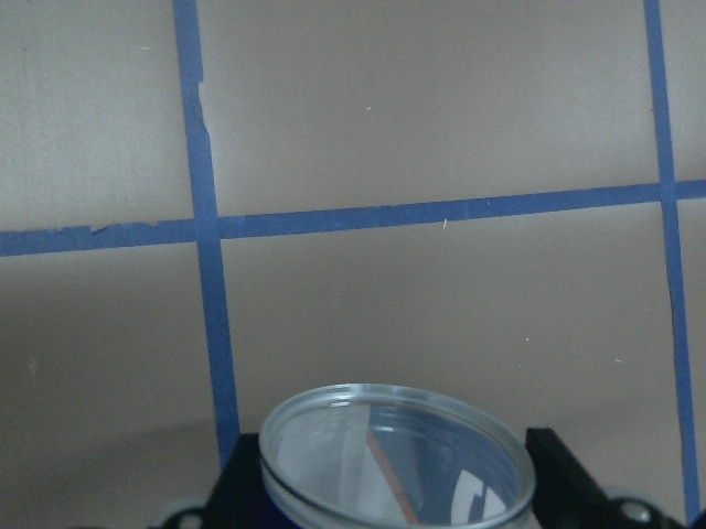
**Guess how far pixel (542, 22) is from the lens.
[A] 26 cm
[B] 56 cm**
A

**Pixel (606, 208) is how far from the camera?
[A] 3 cm
[B] 7 cm
[C] 13 cm
[D] 26 cm**
D

**Depth of pixel (371, 390) from the viewer?
[A] 44 cm
[B] 22 cm**
B

**Please determine how far apart pixel (156, 105) and pixel (542, 22) are.
[A] 4 cm
[B] 39 cm
[C] 9 cm
[D] 19 cm**
D

**does the camera sit more than 40 cm from pixel (156, 105)
[A] Yes
[B] No**
B

**Distance of pixel (182, 252) from the lens?
[A] 15 cm
[B] 22 cm
[C] 7 cm
[D] 10 cm**
B

**Which is the more distant of pixel (683, 422) and pixel (42, 230)?
[A] pixel (683, 422)
[B] pixel (42, 230)**
A

**Measure the straight-line distance from pixel (683, 422) to pixel (182, 252).
[A] 27 cm
[B] 9 cm
[C] 48 cm
[D] 15 cm**
A

